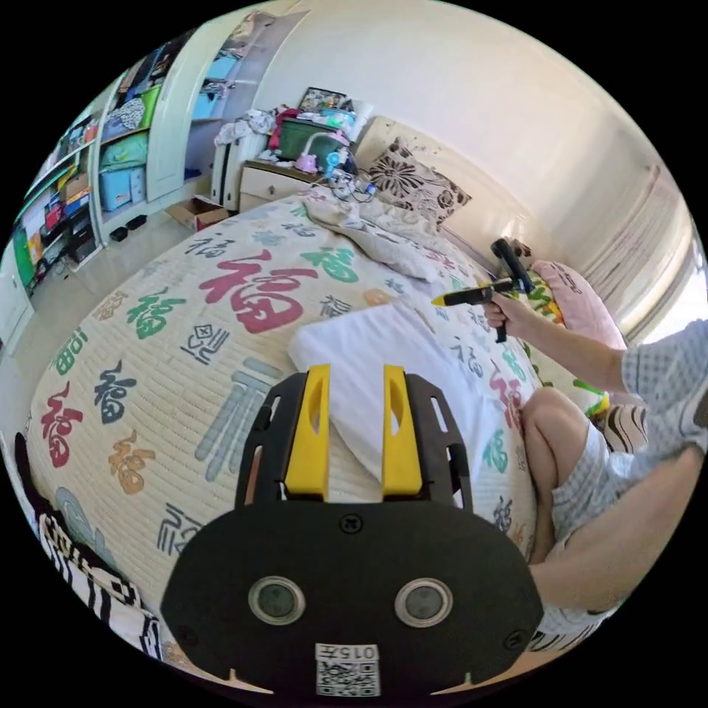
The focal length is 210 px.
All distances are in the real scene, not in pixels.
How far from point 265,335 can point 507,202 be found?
76.55 inches

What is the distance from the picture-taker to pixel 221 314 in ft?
0.964

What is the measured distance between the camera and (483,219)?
1.203m

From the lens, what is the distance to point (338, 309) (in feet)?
1.337

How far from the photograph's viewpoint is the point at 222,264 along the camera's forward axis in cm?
35.7

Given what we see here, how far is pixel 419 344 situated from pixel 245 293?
0.364m

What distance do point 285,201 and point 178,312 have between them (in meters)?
0.678

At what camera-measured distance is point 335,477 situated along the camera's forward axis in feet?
0.765

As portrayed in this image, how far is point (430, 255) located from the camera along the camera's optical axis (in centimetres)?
87.0

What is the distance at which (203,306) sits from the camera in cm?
28.8

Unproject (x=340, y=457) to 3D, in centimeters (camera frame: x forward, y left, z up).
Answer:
(25.0, 2.0, -12.5)

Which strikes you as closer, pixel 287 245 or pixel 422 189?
pixel 287 245

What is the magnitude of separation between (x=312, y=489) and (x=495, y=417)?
1.643 ft

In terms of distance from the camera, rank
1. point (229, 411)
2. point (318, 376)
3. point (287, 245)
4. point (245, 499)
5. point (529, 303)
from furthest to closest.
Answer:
point (529, 303) > point (287, 245) > point (229, 411) > point (318, 376) > point (245, 499)

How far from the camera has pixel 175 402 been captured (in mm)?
197

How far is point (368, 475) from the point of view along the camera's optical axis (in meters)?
0.249

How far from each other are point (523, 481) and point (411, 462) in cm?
55.0

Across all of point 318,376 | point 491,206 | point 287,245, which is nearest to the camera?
point 318,376

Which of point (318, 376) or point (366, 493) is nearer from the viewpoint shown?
point (318, 376)

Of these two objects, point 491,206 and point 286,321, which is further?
point 491,206

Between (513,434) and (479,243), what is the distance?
1.583 m

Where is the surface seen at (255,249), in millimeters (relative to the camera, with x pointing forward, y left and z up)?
(422, 243, 268)

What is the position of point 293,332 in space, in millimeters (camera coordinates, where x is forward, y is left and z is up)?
(329, 103, 46)
